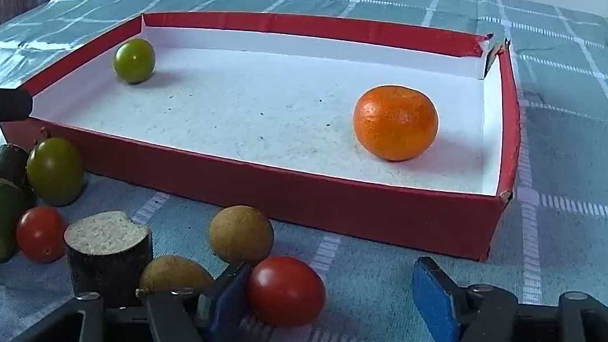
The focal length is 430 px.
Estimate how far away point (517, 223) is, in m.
0.192
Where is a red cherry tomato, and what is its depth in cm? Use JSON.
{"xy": [287, 292], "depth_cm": 13.7}
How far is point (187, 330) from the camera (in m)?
0.076
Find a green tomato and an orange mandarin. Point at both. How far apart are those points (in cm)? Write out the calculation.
Green tomato: pixel (134, 61), depth ≈ 30.0 cm
Orange mandarin: pixel (396, 122), depth ≈ 21.4 cm
Offset across the image ≈ 19.3 cm
Depth offset = 30.0 - 21.4 = 8.6 cm
Straight-line distance = √(offset across the image² + depth offset²) = √(19.3² + 8.6²) = 21.1 cm
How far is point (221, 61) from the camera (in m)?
0.339
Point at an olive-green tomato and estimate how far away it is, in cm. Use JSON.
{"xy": [54, 171], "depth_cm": 18.7}
